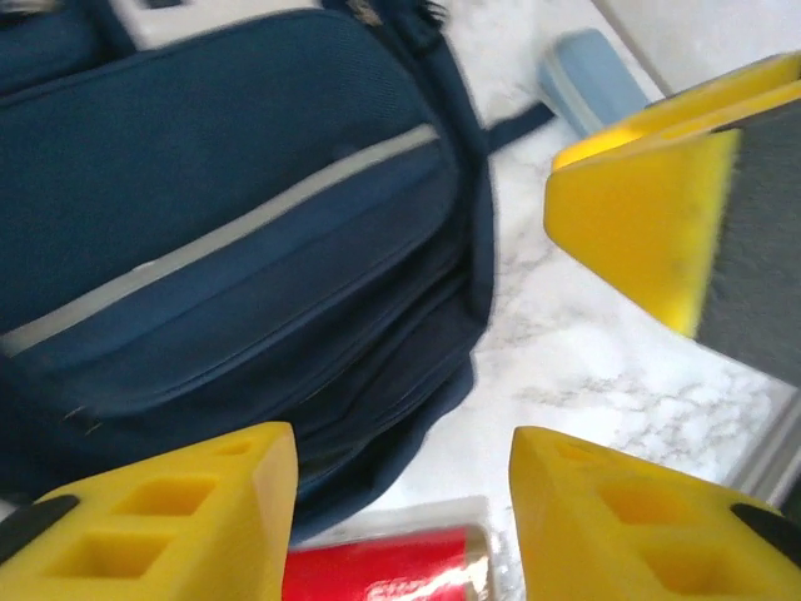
Input: How far across, left or right, is the grey-blue pencil case near [595, 82] from the jaws?
A. 16.6 centimeters to the left
B. 16.6 centimeters to the right
Output: B
Input: By how much, and which way, is the flat red box near [389, 570] off to the side of the gripper?
Output: 0.7 centimeters to the left.
Input: Let me know the depth of the grey-blue pencil case near [595, 82].
A. 90.9 centimeters
B. 43.3 centimeters
C. 20.6 centimeters
Output: B
